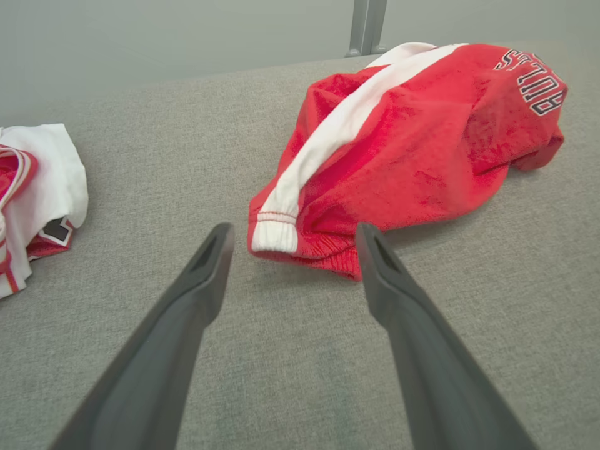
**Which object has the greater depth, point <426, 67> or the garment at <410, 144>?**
point <426, 67>

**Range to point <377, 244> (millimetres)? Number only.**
94

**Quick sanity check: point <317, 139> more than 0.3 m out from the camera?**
No

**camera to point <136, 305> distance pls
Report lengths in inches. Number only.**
7.2

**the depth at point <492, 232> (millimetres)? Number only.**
214

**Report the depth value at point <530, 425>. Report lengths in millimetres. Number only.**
158

